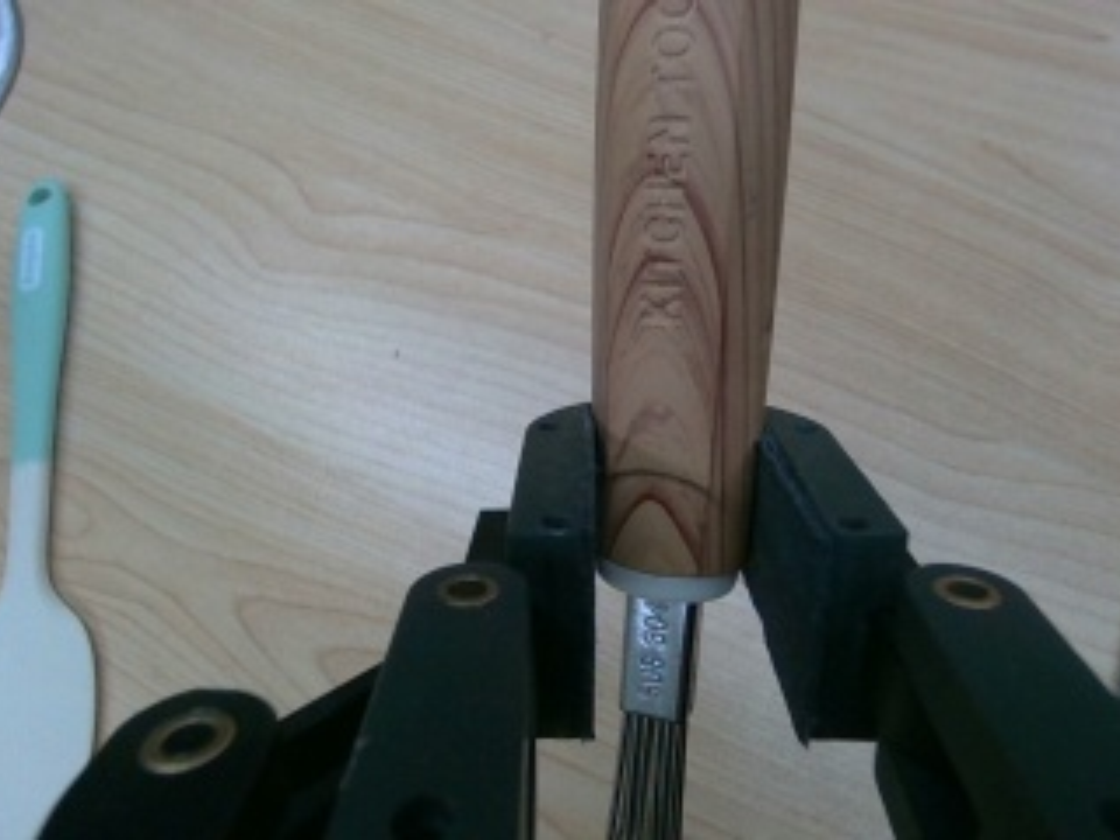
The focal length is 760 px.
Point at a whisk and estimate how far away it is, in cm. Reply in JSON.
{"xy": [687, 264], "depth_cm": 8.6}
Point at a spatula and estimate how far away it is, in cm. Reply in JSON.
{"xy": [19, 526], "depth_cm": 21.2}
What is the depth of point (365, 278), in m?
0.238
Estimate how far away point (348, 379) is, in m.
0.226
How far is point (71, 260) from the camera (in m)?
0.249
